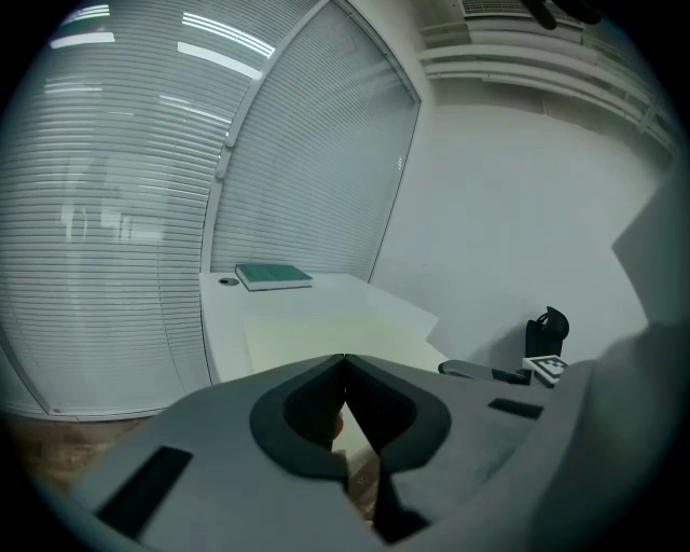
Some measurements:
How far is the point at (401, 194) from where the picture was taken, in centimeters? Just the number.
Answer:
114.3
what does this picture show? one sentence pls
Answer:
A fisheye view past a grey and black gripper towards a white table against a wall, with window blinds on the left.
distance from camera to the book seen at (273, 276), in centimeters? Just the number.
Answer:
54.9
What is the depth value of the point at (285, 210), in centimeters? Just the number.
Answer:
63.8
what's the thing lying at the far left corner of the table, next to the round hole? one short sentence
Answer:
It's a hardcover book with a green cover.
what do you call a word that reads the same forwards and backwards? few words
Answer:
A palindrome
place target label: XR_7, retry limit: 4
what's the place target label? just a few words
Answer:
XR_7
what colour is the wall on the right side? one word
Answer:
White
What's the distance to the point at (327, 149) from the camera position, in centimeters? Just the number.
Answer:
64.5
